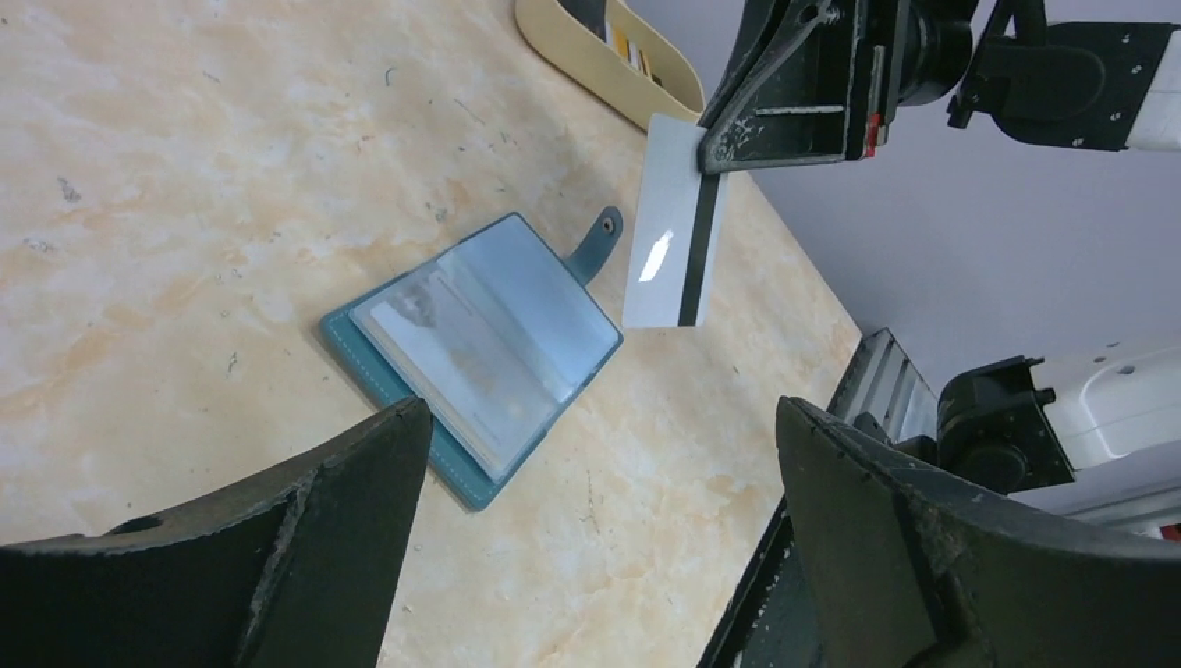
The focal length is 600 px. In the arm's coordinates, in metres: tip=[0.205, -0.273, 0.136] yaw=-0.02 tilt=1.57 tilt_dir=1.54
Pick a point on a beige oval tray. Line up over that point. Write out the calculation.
Beige oval tray: at (559, 38)
Where the gripper would land: (395, 554)
Offset right in the image: about 0.026 m
Offset up in the image: about 0.399 m
Image right, in the arm's axes = (cos(yaw), sin(yaw)) = (cos(-0.02), sin(-0.02)) = (1.000, -0.020)
Image up, in the arm's axes = (-sin(yaw), cos(yaw)) = (0.020, 1.000)
Move = offset right * image right + offset up * image up = 0.026 * (1.000, -0.020) + 0.399 * (0.020, 1.000) = (0.034, 0.398) m
New position = tip + move = (0.205, -0.273) + (0.034, 0.398) = (0.239, 0.125) m
Distance to move = sqrt(0.034^2 + 0.398^2) = 0.399 m
Lined up before moving (within 0.02 m)? 0.399 >= 0.02, so no
